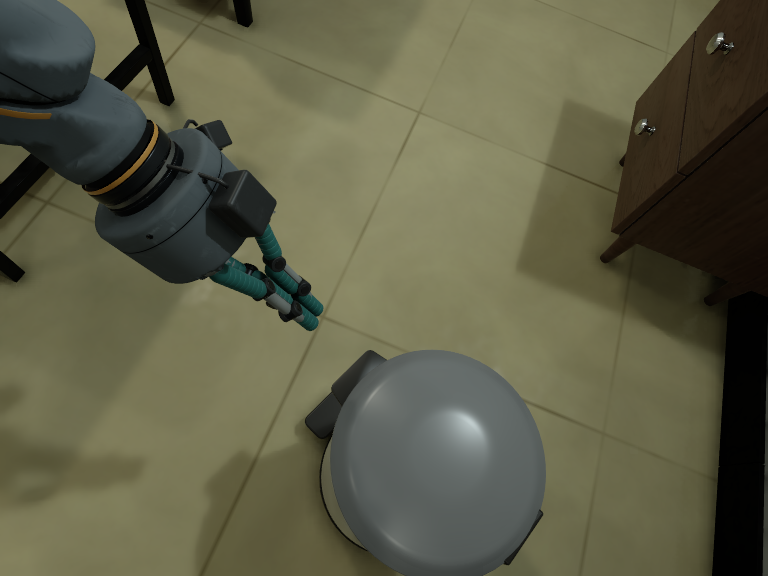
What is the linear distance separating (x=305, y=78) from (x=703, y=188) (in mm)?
906

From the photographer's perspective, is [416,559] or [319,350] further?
[319,350]

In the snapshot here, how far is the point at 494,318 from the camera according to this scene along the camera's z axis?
40.93 inches

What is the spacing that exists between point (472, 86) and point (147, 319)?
3.205 feet

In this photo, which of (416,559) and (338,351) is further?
(338,351)

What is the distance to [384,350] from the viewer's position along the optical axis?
97.4 centimetres

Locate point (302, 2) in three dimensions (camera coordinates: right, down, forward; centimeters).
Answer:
(-22.1, -77.3, 133.7)

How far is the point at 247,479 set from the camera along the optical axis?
33.20 inches

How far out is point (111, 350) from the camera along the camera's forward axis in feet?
2.94

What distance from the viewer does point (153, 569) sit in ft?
2.53

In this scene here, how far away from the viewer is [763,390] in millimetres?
956

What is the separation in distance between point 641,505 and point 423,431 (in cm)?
64.2

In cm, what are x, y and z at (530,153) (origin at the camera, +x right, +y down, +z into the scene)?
(36.8, -33.8, 124.3)

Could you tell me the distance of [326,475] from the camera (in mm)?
673

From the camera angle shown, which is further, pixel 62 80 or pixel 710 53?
pixel 710 53

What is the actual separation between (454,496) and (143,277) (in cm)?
73.9

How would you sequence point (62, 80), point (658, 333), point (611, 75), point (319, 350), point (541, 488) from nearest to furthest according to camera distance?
point (62, 80)
point (541, 488)
point (319, 350)
point (658, 333)
point (611, 75)

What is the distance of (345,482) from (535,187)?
91.1 centimetres

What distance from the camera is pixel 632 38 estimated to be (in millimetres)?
1494

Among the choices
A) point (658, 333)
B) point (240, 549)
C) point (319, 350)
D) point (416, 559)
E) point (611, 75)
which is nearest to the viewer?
point (416, 559)

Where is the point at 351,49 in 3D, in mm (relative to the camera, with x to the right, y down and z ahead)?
(-85, -624, 1294)

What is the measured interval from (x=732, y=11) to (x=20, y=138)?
108.0cm

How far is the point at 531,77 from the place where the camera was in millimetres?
1356
